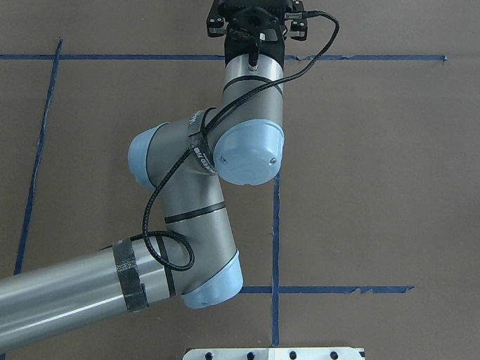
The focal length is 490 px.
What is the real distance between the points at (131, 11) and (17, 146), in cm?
31.3
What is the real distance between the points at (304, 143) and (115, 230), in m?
0.339
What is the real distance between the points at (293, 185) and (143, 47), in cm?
37.4
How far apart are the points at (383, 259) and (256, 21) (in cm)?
42.9
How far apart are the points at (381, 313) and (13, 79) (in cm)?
74.4
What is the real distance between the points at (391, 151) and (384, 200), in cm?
8.4
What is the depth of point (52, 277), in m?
0.522
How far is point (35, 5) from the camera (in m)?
0.932
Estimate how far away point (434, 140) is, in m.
0.847
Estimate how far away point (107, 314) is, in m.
0.537
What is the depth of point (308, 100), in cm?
86.6
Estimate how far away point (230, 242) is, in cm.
58.9
